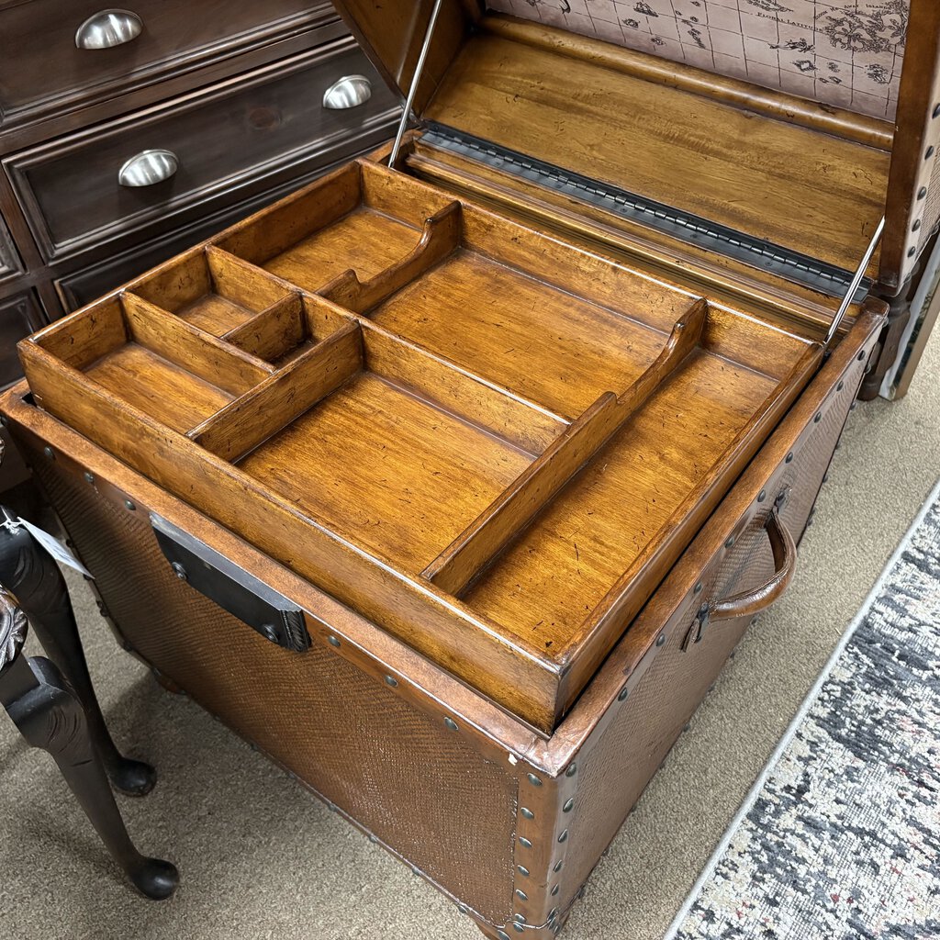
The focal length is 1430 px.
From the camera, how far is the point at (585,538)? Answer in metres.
Estimated at 1.414 metres.
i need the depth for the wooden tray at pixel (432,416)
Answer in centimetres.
Its depth is about 153.6 centimetres.
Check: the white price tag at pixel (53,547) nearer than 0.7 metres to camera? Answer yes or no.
no
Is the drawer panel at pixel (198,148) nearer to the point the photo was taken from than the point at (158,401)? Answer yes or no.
no
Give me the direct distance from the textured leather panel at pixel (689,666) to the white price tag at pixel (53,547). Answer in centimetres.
They're about 70.4 centimetres apart.
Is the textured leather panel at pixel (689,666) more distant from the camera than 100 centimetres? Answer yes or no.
yes
